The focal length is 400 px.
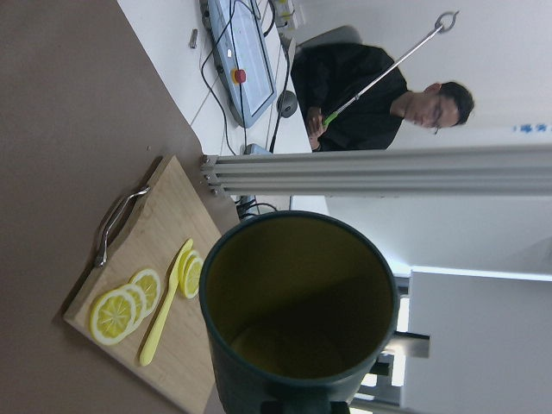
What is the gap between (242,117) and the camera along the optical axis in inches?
36.39

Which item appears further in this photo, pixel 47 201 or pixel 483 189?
pixel 483 189

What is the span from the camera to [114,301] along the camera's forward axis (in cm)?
42.9

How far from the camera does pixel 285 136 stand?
124.9cm

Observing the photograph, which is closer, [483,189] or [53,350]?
[53,350]

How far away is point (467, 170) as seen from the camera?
48.9 centimetres

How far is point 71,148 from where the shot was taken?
40.4 cm

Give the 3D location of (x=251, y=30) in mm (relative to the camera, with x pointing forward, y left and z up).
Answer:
(955, 60, 426)

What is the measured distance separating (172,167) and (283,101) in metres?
0.736

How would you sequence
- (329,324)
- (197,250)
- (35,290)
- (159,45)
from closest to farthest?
(329,324) < (35,290) < (197,250) < (159,45)

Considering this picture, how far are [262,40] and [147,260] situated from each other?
726 mm

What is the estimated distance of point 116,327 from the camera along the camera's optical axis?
43.4cm

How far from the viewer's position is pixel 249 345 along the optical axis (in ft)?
0.680

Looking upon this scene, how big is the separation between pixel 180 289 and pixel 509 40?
240.0 cm

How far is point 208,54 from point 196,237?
439 mm

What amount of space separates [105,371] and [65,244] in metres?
0.159

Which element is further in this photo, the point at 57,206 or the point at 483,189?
the point at 483,189

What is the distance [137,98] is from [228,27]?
440 millimetres

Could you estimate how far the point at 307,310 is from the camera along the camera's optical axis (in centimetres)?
20.6

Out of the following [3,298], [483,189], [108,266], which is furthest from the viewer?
[483,189]

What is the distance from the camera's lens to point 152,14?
67.3 centimetres

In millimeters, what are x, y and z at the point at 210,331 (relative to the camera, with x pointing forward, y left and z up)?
(138, 23, -42)

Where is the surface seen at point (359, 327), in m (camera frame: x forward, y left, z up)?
(0.181, -0.037, -0.053)
